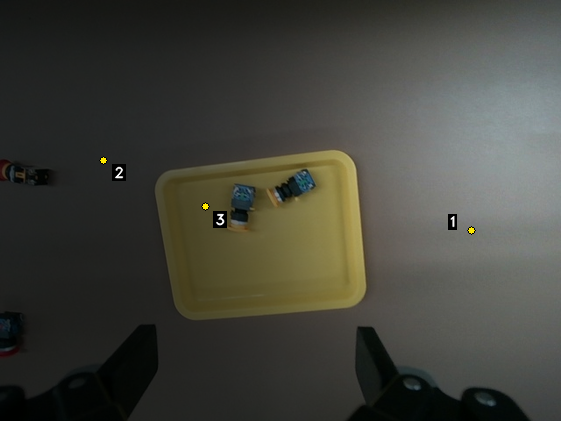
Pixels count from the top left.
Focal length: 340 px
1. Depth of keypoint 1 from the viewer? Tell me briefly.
Keypoint 1 lies at roughly 56.6 centimeters from the camera.
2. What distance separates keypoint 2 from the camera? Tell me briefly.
Relative to the camera, keypoint 2 sits at a depth of 59.4 centimeters.
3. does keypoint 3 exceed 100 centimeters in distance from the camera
no
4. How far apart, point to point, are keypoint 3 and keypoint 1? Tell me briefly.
Between keypoint 3 and keypoint 1, the distance is 45.4 centimeters.
